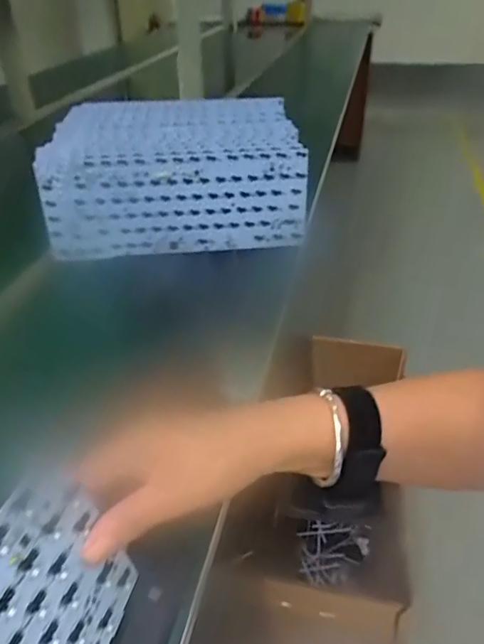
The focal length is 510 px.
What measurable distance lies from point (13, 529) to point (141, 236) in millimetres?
445

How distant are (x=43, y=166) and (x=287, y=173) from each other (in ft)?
0.920

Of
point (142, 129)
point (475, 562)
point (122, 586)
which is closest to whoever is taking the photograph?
point (122, 586)

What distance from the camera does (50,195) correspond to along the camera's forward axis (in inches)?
23.38

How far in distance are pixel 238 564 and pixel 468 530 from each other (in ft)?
0.756

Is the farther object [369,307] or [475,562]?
[369,307]

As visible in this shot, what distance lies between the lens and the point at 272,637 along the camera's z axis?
1.671 ft

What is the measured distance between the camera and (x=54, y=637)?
25.0 cm

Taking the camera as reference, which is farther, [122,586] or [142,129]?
[142,129]

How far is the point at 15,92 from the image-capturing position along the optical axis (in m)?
1.219

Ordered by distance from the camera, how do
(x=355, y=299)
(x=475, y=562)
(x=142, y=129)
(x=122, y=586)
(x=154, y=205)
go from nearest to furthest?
1. (x=122, y=586)
2. (x=475, y=562)
3. (x=154, y=205)
4. (x=142, y=129)
5. (x=355, y=299)

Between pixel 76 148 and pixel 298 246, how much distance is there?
295 mm

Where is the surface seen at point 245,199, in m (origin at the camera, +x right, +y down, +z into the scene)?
(0.005, -0.148, 0.616)

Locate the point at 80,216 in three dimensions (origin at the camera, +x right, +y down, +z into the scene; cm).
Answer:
(-19.3, -12.7, 61.0)

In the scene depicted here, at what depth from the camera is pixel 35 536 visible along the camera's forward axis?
9.56 inches

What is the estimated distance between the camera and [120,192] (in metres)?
0.597

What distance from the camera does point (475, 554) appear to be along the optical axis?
49.8cm

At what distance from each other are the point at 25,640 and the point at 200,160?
48.8 centimetres

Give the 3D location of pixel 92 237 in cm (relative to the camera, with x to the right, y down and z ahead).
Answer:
(-18.3, -10.5, 62.6)

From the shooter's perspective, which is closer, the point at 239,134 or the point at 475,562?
the point at 475,562

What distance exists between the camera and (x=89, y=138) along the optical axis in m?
0.643

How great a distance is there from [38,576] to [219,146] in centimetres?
51.2

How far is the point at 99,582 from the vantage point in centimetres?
28.5
